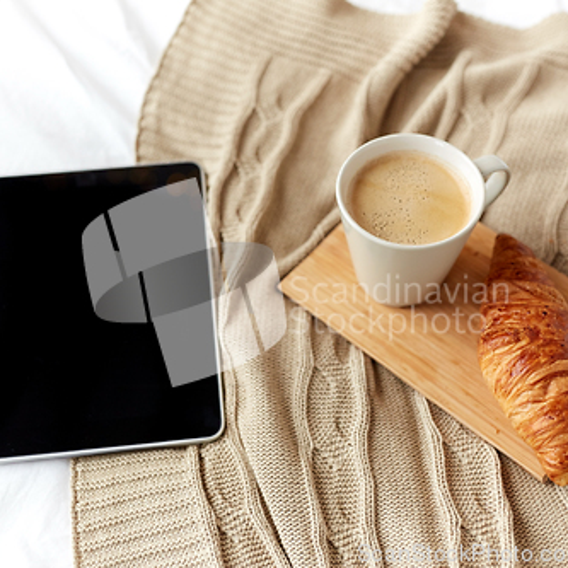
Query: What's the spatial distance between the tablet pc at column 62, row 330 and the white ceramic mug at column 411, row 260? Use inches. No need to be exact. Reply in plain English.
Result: Estimated: 9 inches.
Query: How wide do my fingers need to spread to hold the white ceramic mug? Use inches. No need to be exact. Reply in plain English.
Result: Just about 3 inches.
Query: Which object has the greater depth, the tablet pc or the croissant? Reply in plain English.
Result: I think the tablet pc.
